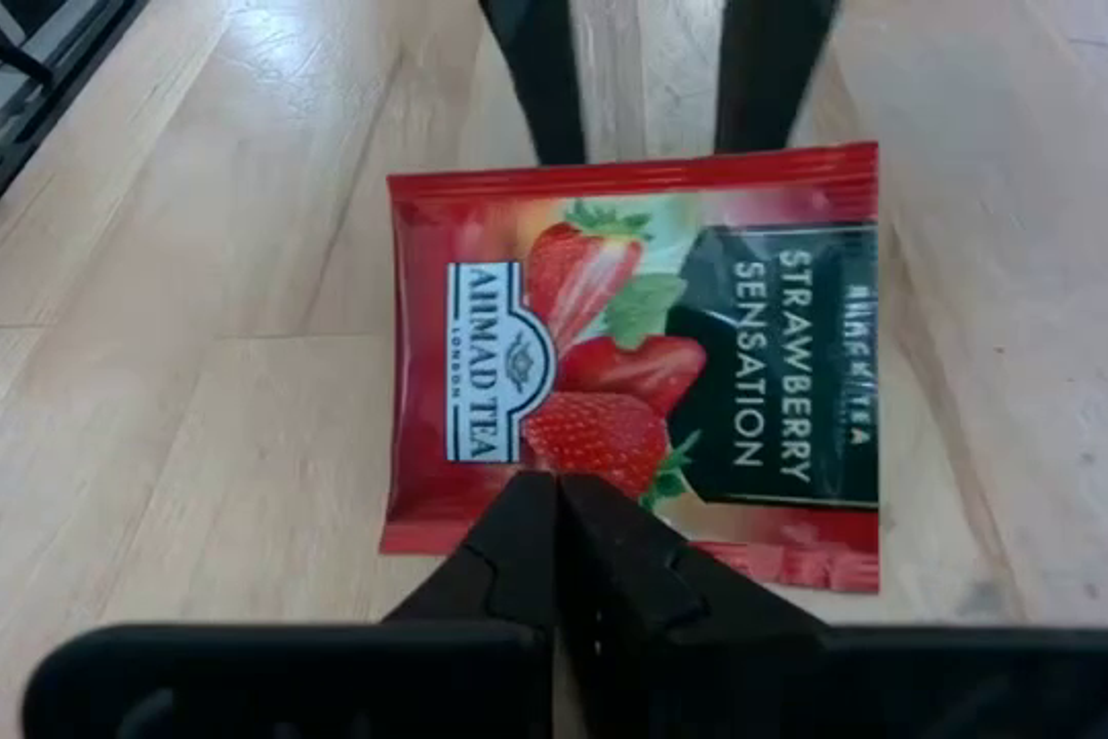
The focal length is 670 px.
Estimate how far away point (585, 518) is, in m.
0.09
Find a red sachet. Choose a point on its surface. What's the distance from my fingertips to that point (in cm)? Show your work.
Where the fingertips would meet: pixel (553, 490), depth ≈ 10.9 cm
Red sachet: pixel (637, 298), depth ≈ 10.4 cm
Ahead = object depth − fingertip depth = 10.4 − 10.9 = -0.5 cm
Right of the fingertips ≈ 1.2 cm
Down from the fingertips ≈ -3.0 cm
Total distance = √(ahead² + right² + down²) = √((-0.5)² + 1.2² + (-3.0)²) = 3.3 cm
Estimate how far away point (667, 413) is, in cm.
10.2
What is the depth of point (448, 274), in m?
0.11
